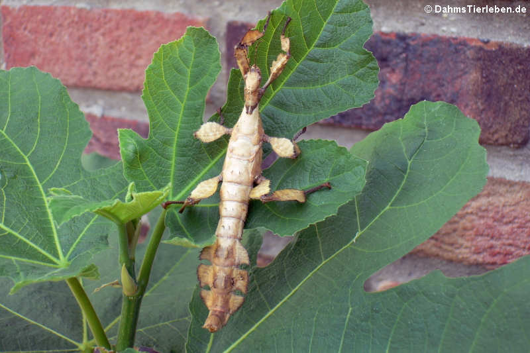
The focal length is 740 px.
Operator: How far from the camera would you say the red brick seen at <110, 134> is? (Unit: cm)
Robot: 56.2
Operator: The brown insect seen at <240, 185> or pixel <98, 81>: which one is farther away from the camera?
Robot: pixel <98, 81>
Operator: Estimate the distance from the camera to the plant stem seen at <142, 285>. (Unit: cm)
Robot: 33.3
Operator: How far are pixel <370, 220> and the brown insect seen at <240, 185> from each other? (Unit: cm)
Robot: 6.1
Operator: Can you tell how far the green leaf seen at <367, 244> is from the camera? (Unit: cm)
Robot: 33.3
